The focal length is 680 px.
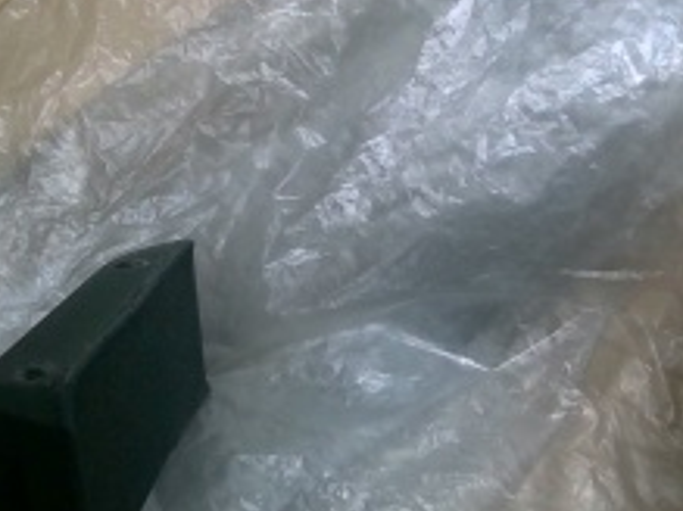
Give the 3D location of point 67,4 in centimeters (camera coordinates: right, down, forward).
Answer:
(-5.3, -4.9, 13.5)

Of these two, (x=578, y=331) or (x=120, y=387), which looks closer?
(x=120, y=387)

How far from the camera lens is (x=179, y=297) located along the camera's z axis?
0.083 meters

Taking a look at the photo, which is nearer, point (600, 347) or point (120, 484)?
point (120, 484)

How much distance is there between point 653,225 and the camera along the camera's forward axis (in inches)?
4.23

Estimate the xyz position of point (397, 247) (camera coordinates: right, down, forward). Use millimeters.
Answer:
(9, -1, 108)

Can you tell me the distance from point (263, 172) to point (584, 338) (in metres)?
0.058

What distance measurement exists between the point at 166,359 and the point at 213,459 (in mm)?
19

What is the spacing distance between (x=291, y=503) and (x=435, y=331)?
3.3cm

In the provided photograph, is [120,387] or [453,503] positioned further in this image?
[453,503]

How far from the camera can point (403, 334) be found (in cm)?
10.6

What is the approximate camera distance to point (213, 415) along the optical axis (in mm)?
92

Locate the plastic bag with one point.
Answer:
(444, 179)

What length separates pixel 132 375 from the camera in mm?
73

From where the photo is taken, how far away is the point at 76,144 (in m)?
0.120

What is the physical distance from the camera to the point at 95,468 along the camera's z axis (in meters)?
0.066

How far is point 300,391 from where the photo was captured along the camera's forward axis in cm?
10.3

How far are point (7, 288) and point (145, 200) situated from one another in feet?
0.081
